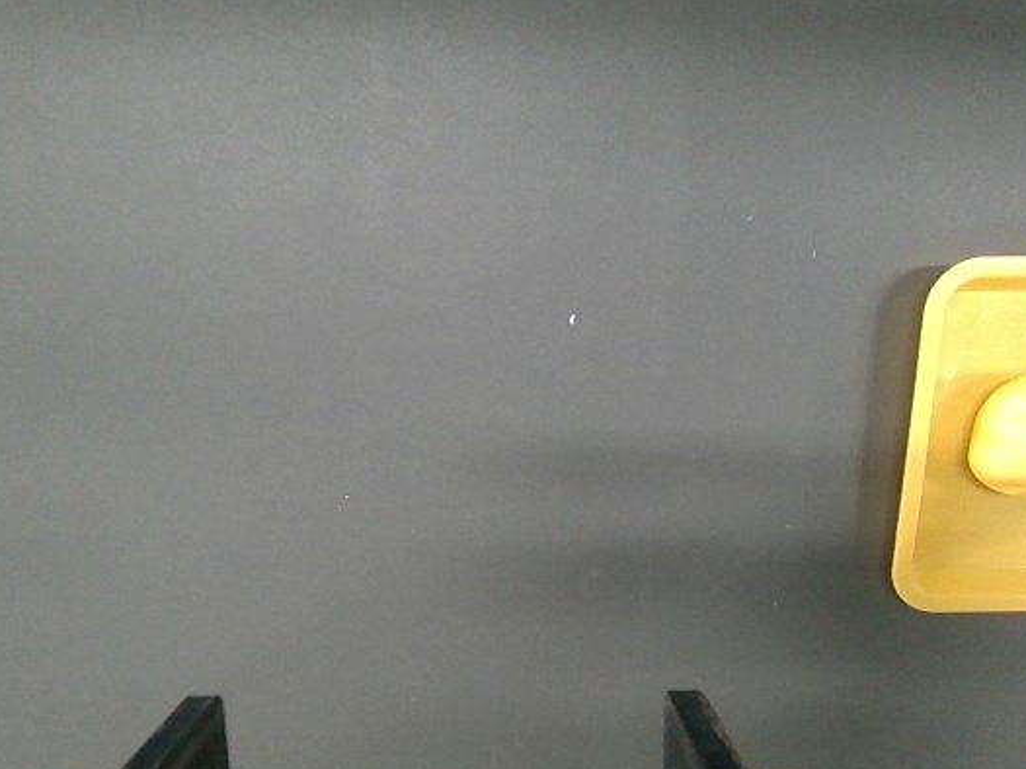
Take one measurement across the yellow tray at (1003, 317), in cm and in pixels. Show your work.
True size ≈ 26.5 cm
Opposite edges: (1002, 258), (1002, 609)
Apparent size = 609 - 258 = 351 px
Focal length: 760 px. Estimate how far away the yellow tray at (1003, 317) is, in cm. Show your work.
Depth = focal length × true size / apparent size = 760 × 26.5 / 351 = 57.4 cm
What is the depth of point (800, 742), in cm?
63.8
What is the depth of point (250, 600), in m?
0.614
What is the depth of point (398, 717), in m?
0.638
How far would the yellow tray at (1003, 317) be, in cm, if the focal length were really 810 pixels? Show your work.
Depth = focal length × true size / apparent size = 810 × 26.5 / 351 = 61.2 cm
